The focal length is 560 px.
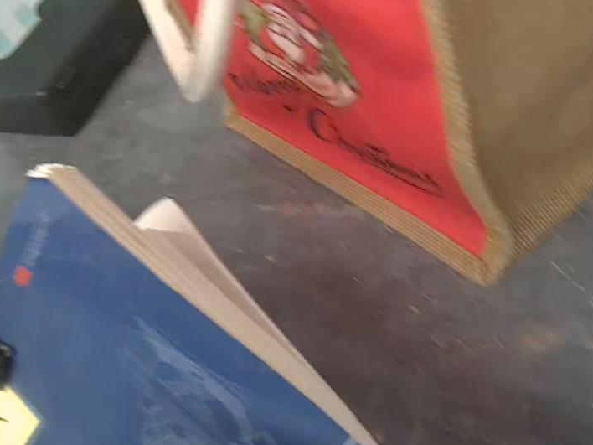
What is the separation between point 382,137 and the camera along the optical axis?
1.064 feet

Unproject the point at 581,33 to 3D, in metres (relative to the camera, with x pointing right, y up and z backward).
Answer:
(0.110, 0.073, -0.279)

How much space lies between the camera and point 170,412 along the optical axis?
0.570 feet

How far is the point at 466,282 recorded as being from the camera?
0.339 metres

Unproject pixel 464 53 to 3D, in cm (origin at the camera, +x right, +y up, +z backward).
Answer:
(5.6, 5.8, -23.4)

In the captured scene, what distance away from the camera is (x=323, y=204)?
405 millimetres

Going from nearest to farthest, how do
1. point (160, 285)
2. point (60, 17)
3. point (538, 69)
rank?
point (160, 285) < point (538, 69) < point (60, 17)

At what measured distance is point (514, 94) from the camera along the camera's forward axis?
26.7cm

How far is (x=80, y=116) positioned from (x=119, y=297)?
0.462 m

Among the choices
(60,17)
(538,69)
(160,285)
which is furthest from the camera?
(60,17)

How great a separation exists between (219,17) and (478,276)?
18.8 cm

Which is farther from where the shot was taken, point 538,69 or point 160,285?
point 538,69

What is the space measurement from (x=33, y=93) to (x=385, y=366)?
0.437 metres

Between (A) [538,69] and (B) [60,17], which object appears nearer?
(A) [538,69]

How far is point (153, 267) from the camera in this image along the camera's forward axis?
6.85 inches

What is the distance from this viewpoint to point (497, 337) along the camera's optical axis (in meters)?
0.315

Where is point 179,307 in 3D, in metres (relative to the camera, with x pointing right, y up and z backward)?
(-0.037, -0.024, -0.172)

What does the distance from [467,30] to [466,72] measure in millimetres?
15

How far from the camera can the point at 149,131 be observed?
0.536 m

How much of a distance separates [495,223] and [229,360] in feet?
0.598

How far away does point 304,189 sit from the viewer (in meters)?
0.419

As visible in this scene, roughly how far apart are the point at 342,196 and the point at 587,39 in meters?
0.158
